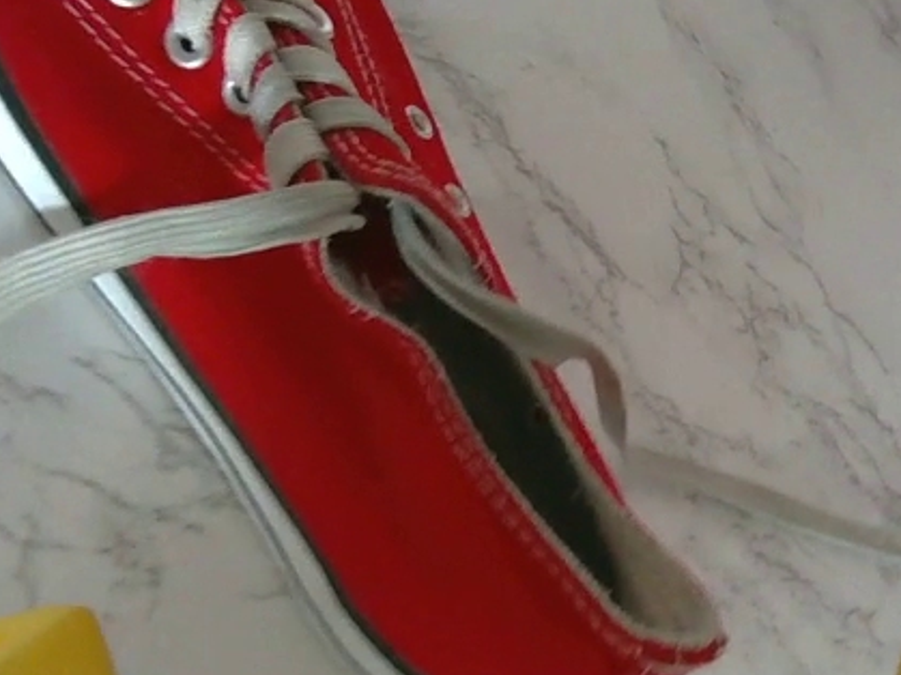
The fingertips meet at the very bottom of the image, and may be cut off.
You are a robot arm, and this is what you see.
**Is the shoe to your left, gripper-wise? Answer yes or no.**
yes

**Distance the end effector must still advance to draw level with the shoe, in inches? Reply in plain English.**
Close to 4.0 inches.

